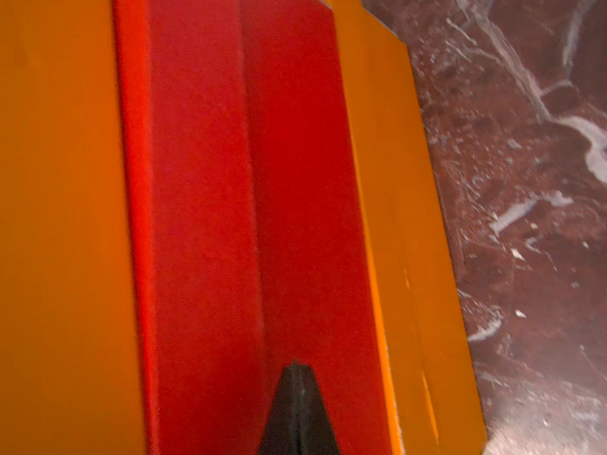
Q1. which of the surface at (281, 297) and the surface at (38, 177) does the camera see from farther away
Answer in a sentence.
A1. It would be the surface at (281, 297).

Q2. Determine the distance from the surface at (281, 297) to the surface at (291, 372). Measure in m. Answer in a sentence.
A2. That's roughly 0.03 meters.

Q3. How far is it from the surface at (38, 177) over to the surface at (201, 133)? Measure in m. Tell me briefly.
A3. About 0.05 meters.

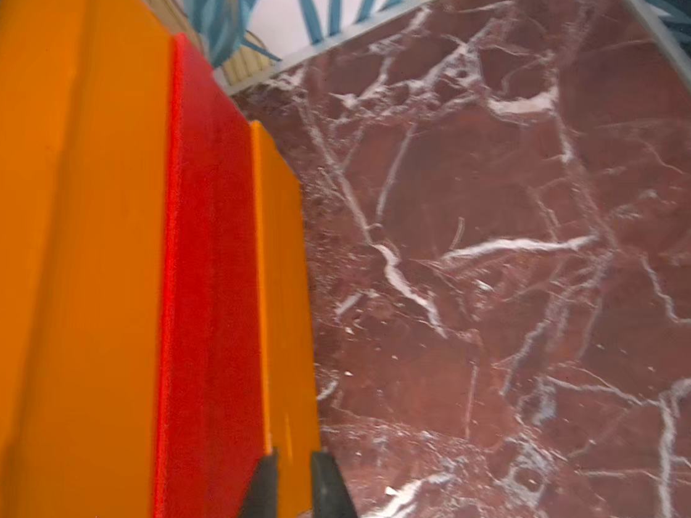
Q4. which of the surface at (495, 189) and the surface at (89, 470) does the camera see from farther away
Answer in a sentence.
A4. It would be the surface at (495, 189).

Q5. Determine the distance from the surface at (358, 334) to the surface at (358, 76). Measure in m. Answer in a sentence.
A5. That's roughly 0.31 meters.

Q6. How far is it from the surface at (89, 470) over to the surface at (495, 189)? Measure in m. Tell me briefly.
A6. About 0.41 meters.

